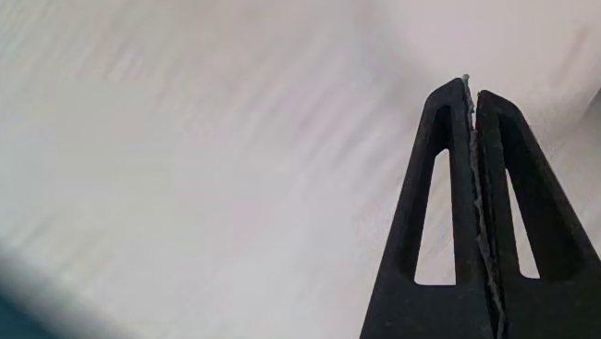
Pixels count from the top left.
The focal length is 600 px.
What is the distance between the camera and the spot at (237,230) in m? 0.462 m
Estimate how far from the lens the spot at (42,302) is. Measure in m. 0.486 m
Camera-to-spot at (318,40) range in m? 0.484 m
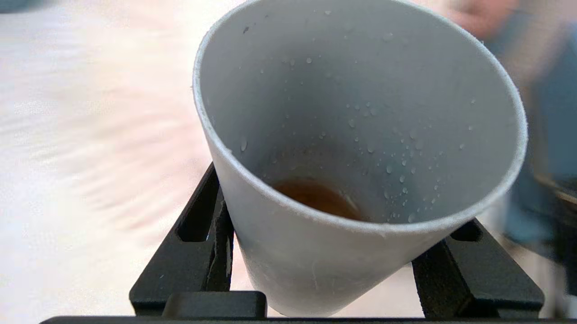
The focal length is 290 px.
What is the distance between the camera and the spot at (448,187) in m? 0.081 m
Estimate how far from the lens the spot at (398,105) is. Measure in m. 0.099 m
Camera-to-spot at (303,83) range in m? 0.108 m
